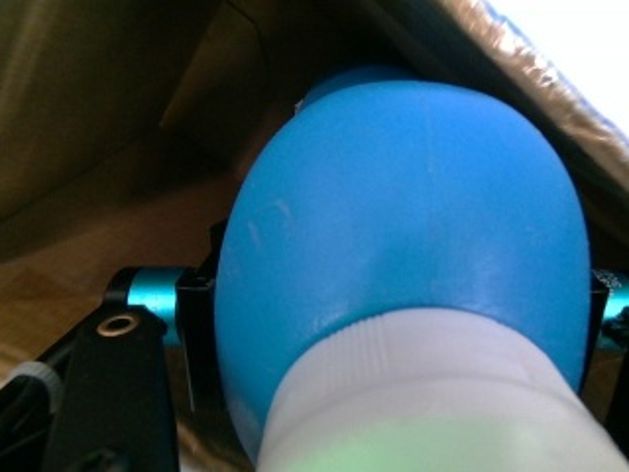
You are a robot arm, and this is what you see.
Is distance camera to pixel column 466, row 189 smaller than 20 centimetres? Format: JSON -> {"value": true}
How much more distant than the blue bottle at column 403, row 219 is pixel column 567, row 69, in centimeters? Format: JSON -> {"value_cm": 13.8}
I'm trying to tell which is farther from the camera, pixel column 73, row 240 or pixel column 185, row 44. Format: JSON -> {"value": "pixel column 185, row 44"}
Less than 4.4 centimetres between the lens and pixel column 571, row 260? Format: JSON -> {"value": false}
